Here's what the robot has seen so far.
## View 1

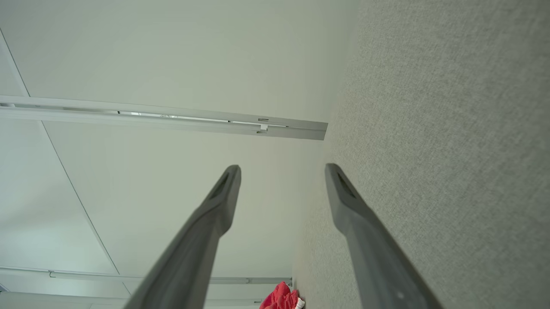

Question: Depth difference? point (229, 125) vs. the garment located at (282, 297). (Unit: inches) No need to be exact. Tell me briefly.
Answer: My estimate is 8 in.

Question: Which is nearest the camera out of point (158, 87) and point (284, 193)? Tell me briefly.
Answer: Point (158, 87) is in front.

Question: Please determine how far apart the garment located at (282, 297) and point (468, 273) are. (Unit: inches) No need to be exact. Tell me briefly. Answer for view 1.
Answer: Roughly 20 in in a straight line.

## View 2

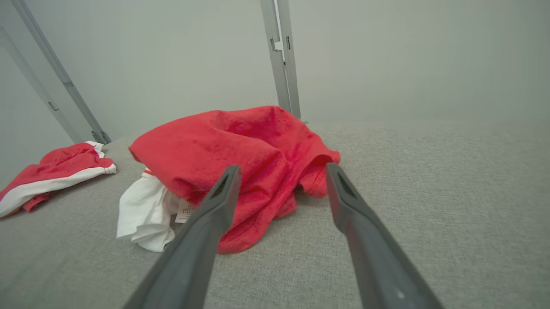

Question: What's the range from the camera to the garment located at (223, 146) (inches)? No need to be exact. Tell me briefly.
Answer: About 8 in.

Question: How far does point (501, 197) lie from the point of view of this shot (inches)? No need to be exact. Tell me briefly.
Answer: The camera is 8 in from point (501, 197).

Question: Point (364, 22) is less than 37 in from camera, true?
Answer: Yes

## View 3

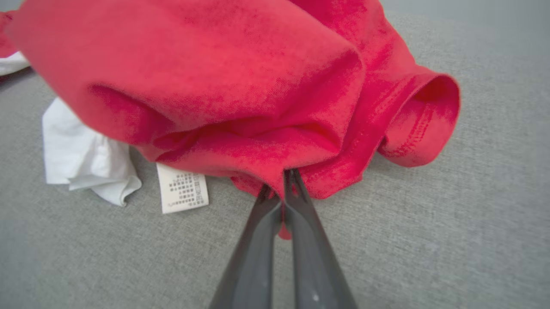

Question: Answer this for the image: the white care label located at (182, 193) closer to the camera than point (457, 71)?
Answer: Yes

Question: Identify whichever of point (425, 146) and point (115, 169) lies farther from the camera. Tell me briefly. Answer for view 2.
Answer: The farther one is point (115, 169).

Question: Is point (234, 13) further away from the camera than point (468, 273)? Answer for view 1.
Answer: Yes

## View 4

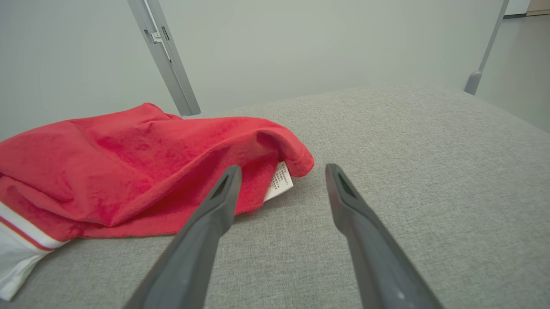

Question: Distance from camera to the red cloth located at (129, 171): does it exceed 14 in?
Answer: No

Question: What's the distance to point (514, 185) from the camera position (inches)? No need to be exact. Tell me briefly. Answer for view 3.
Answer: Estimated at 5 in.

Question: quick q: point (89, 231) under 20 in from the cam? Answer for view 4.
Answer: Yes

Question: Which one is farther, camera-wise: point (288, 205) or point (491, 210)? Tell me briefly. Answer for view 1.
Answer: Point (288, 205).

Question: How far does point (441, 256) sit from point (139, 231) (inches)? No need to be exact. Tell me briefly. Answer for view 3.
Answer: They're about 7 in apart.

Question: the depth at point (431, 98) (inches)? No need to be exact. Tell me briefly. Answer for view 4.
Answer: About 13 in from the camera.

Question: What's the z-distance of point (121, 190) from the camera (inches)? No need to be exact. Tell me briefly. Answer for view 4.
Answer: 8 in.

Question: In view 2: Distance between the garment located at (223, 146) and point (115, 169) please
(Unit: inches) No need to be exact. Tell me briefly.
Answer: About 11 in.

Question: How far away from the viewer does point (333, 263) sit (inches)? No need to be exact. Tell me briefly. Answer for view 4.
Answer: 6 in from the camera.

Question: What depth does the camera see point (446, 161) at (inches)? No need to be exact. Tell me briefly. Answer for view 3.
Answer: About 5 in.

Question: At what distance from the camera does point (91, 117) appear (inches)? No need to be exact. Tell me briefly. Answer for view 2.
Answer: The depth is 41 in.

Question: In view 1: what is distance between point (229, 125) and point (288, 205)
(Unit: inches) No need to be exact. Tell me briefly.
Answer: I get 18 in.

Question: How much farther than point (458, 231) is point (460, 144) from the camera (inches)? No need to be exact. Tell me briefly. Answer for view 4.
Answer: 3 in.

